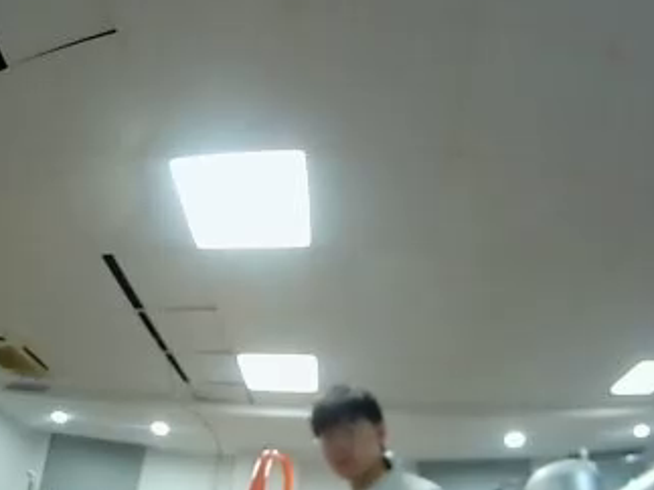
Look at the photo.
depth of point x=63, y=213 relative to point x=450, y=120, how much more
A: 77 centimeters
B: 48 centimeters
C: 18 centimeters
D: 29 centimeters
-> D
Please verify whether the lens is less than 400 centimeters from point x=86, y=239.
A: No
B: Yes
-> B
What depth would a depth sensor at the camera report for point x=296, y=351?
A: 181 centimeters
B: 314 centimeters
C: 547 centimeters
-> B
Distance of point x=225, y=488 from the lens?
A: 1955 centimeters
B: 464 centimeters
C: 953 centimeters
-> B
